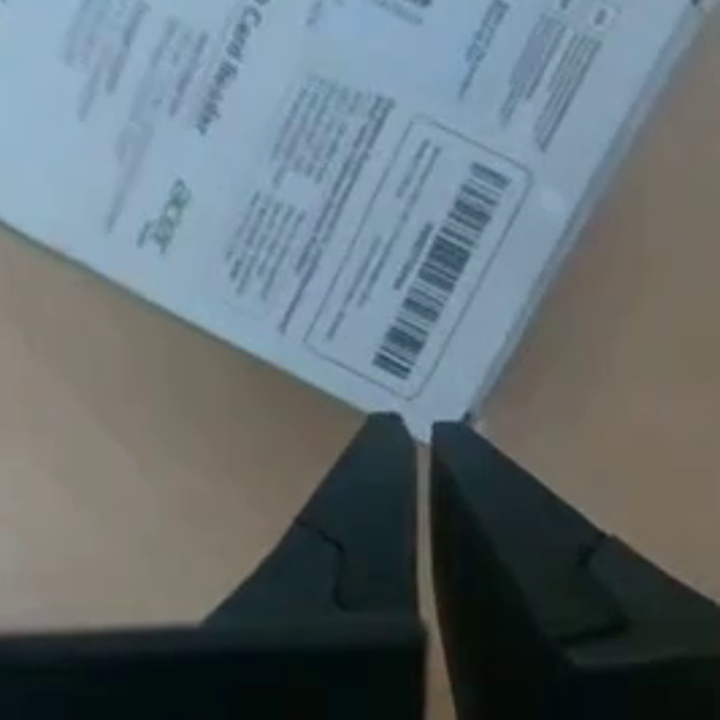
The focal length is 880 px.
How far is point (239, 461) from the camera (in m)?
0.165
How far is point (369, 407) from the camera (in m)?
0.145
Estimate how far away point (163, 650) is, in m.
0.034
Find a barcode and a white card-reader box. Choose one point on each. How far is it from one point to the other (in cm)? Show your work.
Barcode: at (456, 242), depth ≈ 13.6 cm
White card-reader box: at (269, 50), depth ≈ 13.5 cm
Difference across the image ≈ 4.1 cm
Depth difference = 13.6 − 13.5 = 0.1 cm
Total distance = √(difference across the image² + depth difference²) = √(4.1² + 0.1²) = 4.1 cm
